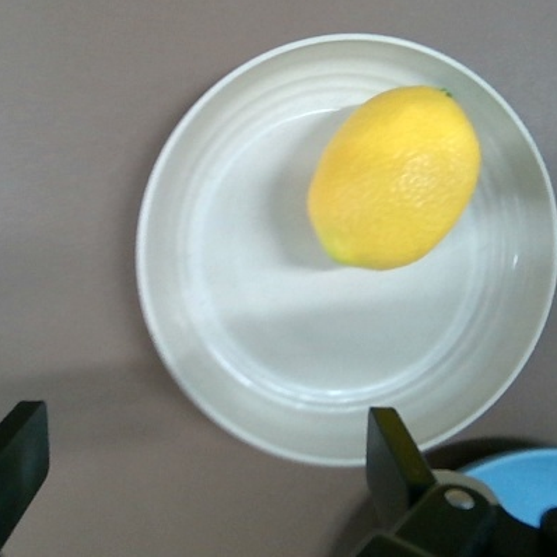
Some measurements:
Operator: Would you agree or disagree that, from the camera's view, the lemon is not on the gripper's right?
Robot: disagree
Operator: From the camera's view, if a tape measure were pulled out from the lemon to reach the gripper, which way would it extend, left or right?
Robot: left
